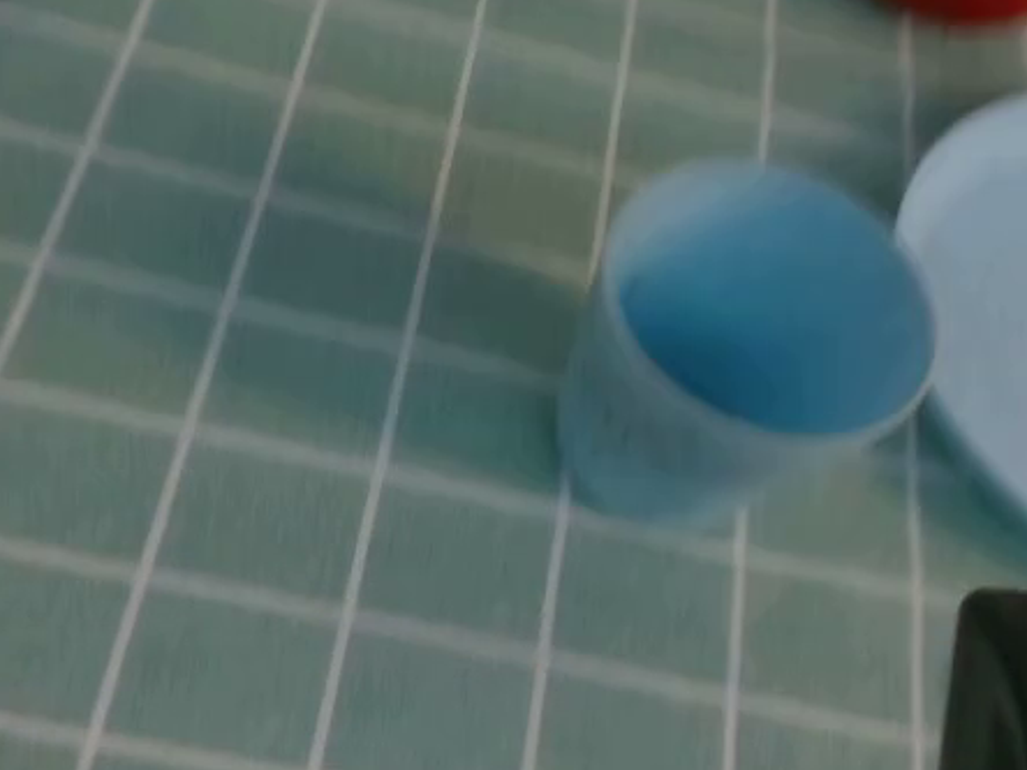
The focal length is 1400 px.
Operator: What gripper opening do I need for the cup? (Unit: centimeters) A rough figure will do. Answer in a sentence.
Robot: For the cup, the width is 9 centimeters.
